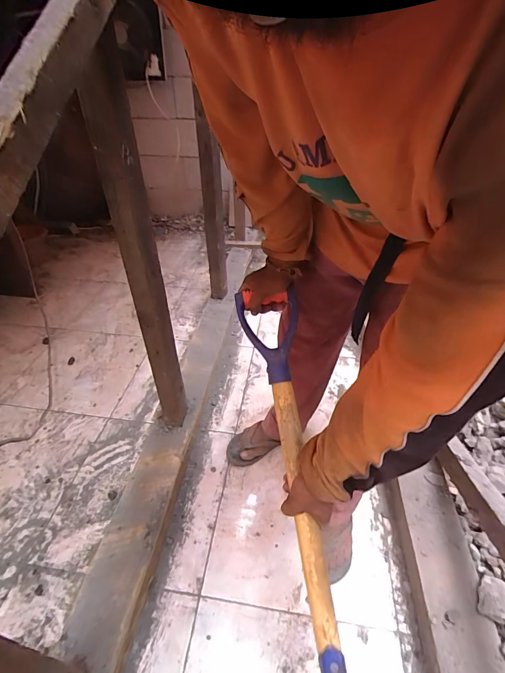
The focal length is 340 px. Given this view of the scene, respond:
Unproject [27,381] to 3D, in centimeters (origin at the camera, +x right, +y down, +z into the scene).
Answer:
(-81.7, 16.3, 121.6)

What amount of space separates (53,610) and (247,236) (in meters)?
1.765

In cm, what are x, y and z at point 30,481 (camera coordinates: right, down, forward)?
(-61.6, 40.3, 93.1)

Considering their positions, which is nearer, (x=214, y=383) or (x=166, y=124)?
(x=214, y=383)

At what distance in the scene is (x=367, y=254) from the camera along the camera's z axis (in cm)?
49.5

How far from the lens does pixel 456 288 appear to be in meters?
0.211

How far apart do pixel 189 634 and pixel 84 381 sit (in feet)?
2.737

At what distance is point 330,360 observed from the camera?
826mm

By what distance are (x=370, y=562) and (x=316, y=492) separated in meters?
0.470

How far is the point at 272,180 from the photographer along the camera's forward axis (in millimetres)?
445

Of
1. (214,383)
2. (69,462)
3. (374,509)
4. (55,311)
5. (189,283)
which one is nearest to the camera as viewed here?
(374,509)

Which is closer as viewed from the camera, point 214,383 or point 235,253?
point 214,383

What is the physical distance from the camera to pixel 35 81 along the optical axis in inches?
11.37

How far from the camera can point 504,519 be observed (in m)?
0.570

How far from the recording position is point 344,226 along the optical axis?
504mm

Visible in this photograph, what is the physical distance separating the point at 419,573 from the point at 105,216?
233.1 cm

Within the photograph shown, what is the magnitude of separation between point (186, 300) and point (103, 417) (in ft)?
2.320

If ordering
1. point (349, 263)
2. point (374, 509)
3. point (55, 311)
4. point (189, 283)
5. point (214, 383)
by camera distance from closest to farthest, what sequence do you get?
point (349, 263) < point (374, 509) < point (214, 383) < point (55, 311) < point (189, 283)

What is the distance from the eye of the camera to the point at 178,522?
820mm

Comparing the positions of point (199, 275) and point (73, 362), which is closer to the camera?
point (73, 362)

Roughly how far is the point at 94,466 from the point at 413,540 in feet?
2.723

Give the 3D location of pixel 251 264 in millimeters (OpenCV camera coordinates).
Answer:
(-7, -404, 1869)

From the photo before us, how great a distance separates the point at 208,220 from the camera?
3.866ft
